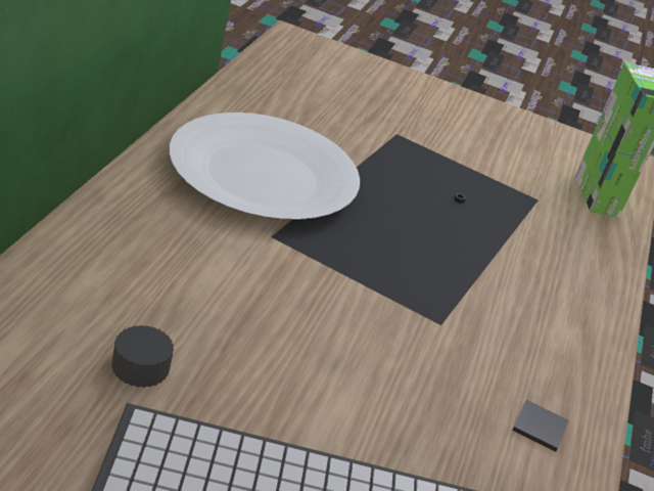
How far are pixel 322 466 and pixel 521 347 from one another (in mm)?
318

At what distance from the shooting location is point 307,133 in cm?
130.1

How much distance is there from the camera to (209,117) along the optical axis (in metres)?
1.273

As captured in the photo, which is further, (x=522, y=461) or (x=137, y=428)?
(x=522, y=461)

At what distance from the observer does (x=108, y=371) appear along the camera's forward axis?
904mm

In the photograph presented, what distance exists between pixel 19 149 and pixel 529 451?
2.137 ft

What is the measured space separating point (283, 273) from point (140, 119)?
1.618ft

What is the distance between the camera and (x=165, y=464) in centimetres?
81.2

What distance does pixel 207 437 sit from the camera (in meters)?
0.846

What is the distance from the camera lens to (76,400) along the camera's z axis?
86.8 cm

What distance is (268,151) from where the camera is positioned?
1.270 metres

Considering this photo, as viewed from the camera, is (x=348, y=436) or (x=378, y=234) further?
(x=378, y=234)

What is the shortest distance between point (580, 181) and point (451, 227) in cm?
26.6

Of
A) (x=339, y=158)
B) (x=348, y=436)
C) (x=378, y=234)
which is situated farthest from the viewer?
(x=339, y=158)

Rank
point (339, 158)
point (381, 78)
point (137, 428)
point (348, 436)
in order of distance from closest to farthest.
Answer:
point (137, 428) → point (348, 436) → point (339, 158) → point (381, 78)

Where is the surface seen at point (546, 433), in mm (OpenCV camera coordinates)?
(209, 179, 964)

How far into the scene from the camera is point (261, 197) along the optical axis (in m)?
1.182

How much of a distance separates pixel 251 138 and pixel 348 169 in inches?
5.21

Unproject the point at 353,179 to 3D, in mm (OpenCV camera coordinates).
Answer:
(32, -80, 1233)

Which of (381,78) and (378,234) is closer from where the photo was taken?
(378,234)

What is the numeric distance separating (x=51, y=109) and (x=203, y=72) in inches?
19.46

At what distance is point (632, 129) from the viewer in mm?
1274

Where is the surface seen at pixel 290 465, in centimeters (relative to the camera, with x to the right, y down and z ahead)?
(-3.0, 18.3, 84.1)
